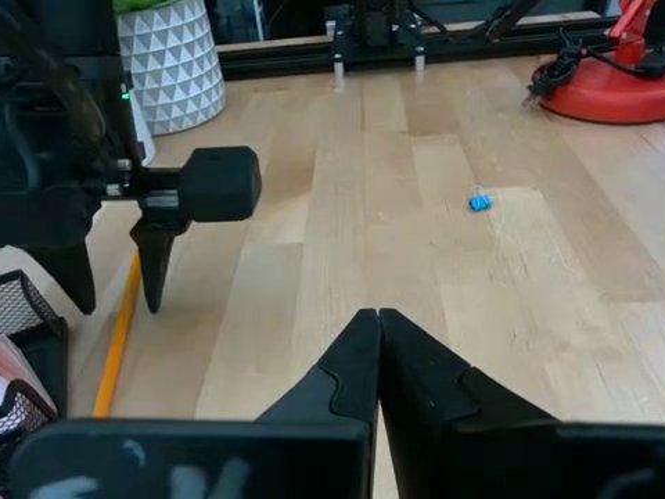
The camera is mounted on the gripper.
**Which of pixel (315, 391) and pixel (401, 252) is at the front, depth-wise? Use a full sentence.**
Between pixel (315, 391) and pixel (401, 252), the one closer to the camera is pixel (315, 391).

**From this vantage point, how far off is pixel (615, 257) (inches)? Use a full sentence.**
Along the camera's viewing axis, pixel (615, 257) is 11.8 inches out.

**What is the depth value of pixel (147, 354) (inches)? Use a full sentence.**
From where the picture was taken, pixel (147, 354) is about 10.9 inches away.

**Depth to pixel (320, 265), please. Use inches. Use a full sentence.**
Pixel (320, 265) has a depth from the camera of 12.7 inches.

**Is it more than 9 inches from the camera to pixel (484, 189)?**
Yes

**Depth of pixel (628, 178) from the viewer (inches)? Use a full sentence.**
The z-distance from the camera to pixel (628, 178) is 14.5 inches.

